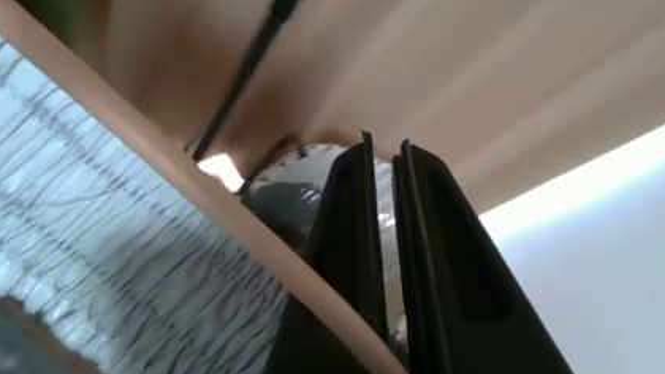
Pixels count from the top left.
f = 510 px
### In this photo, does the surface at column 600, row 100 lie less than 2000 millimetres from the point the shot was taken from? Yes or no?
yes

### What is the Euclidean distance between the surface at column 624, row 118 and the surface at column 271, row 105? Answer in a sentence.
From the surface at column 624, row 118 to the surface at column 271, row 105 it is 683 millimetres.

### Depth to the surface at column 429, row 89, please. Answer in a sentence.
The surface at column 429, row 89 lies at roughly 941 millimetres from the camera.

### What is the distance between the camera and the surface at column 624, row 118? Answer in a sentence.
The surface at column 624, row 118 appears at a camera distance of 978 millimetres.

